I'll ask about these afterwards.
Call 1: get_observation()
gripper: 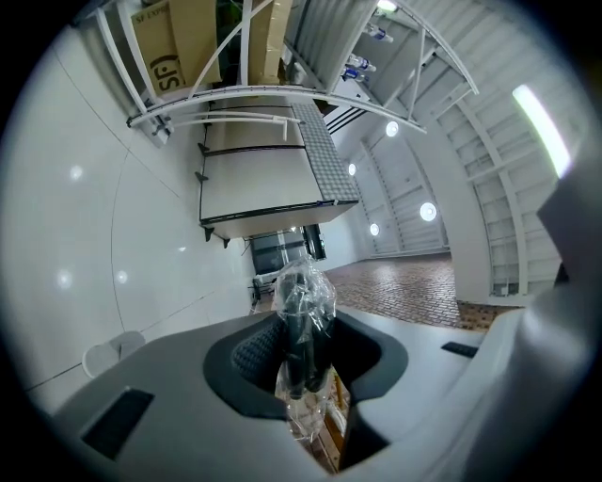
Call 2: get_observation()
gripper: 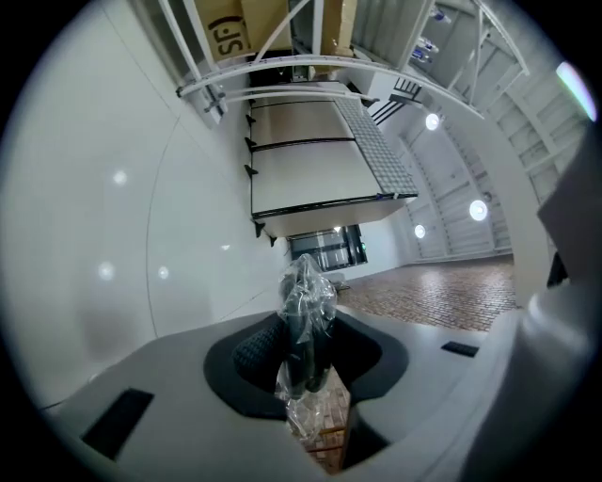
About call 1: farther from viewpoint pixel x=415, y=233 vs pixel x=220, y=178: pixel x=415, y=233
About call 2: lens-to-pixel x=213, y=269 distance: 0.55m
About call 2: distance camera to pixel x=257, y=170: 1.38m
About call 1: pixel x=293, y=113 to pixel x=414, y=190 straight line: 4.75m
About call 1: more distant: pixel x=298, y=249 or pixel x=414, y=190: pixel x=298, y=249
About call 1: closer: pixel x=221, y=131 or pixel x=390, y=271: pixel x=221, y=131
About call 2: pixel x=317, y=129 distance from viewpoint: 1.54m
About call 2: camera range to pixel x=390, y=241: 5.75m
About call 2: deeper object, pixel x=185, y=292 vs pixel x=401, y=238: pixel x=401, y=238
